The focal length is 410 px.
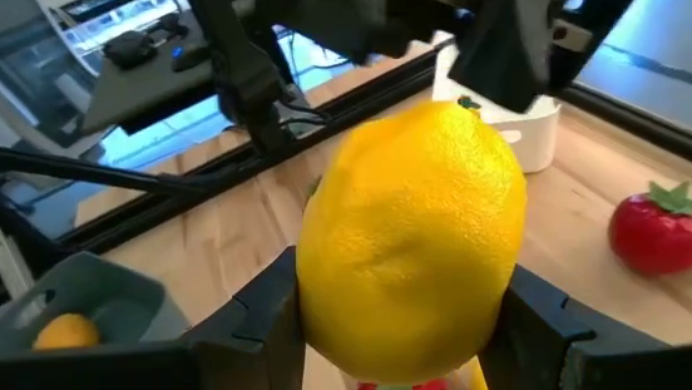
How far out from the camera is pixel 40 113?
180.3cm

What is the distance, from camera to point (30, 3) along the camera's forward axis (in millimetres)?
1795

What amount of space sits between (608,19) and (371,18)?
13.0 cm

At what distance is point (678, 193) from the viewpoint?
0.31m

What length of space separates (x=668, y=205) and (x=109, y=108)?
0.94m

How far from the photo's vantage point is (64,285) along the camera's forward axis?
0.48 meters

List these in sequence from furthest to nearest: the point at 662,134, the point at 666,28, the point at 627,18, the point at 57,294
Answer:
the point at 627,18
the point at 666,28
the point at 57,294
the point at 662,134

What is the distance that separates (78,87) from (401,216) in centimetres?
209.1

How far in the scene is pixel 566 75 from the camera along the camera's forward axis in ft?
0.61

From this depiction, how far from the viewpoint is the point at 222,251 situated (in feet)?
1.73

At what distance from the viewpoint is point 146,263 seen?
0.56 metres

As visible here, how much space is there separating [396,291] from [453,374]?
293 millimetres

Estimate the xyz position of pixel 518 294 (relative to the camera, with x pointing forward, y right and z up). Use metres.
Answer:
(0.076, 0.033, -0.019)

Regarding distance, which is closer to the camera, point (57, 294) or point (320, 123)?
point (57, 294)

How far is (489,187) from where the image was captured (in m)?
0.07

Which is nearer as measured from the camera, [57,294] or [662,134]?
[662,134]

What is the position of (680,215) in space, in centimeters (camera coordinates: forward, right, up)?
(29.5, 25.2, -1.5)

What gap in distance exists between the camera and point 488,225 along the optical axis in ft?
0.24

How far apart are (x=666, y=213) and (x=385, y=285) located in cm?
32.7

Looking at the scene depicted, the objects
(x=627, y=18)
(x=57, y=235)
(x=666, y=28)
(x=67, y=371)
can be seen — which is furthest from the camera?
(x=627, y=18)

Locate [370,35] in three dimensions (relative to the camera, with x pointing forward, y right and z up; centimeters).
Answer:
(10.2, 0.6, 4.0)

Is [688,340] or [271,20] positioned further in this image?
[688,340]

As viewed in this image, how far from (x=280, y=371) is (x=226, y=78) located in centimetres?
50.4
